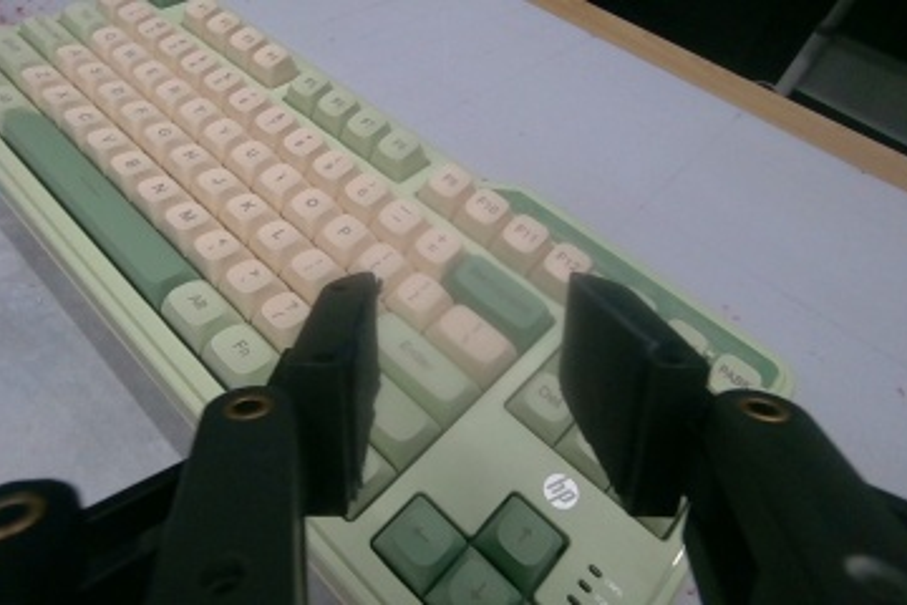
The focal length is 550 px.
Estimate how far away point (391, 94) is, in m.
0.320
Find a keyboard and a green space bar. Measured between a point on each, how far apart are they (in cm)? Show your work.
Keyboard: at (215, 182), depth ≈ 20.8 cm
Green space bar: at (122, 233), depth ≈ 19.0 cm
Gap across the image ≈ 3.3 cm
Depth gap = 20.8 - 19.0 = 1.8 cm
Distance = √(gap across the image² + depth gap²) = √(3.3² + 1.8²) = 3.8 cm
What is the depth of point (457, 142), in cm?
29.9
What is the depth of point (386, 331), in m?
0.176
